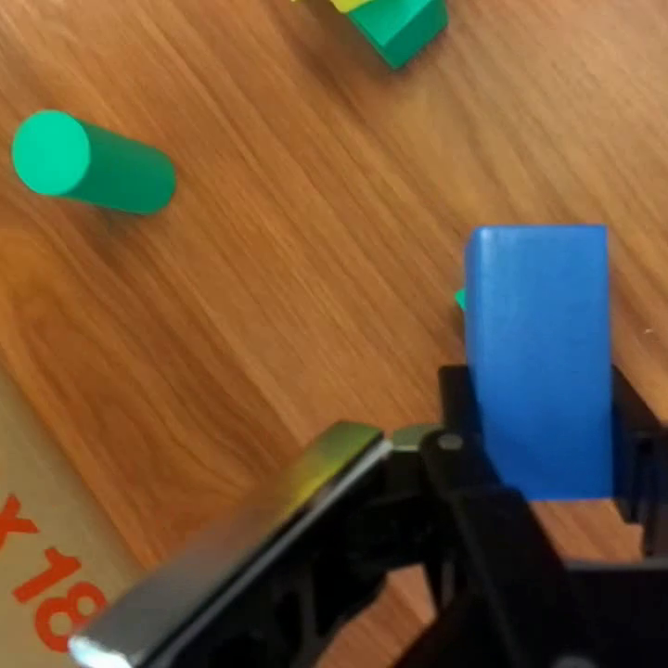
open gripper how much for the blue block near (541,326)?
That'd be about 3.2 centimetres.
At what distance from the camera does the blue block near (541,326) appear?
Maybe 15.5 centimetres.
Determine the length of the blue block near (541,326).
About 6.3 centimetres.
